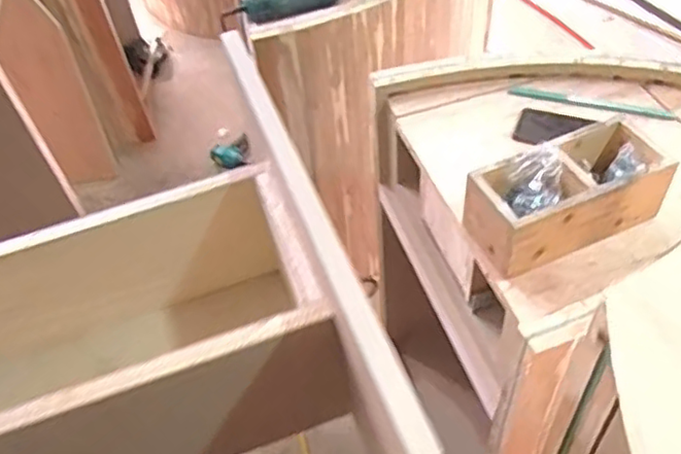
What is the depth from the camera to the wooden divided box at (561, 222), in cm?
87.0
